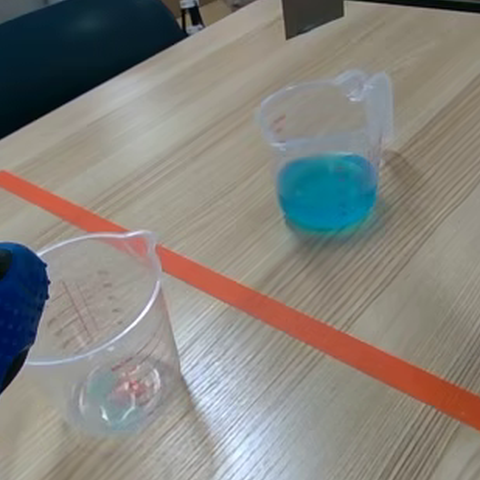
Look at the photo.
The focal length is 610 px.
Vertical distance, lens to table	29.0cm.
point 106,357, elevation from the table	7.9cm.
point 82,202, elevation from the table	0.0cm.
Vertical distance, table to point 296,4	16.8cm.
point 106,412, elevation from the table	3.3cm.
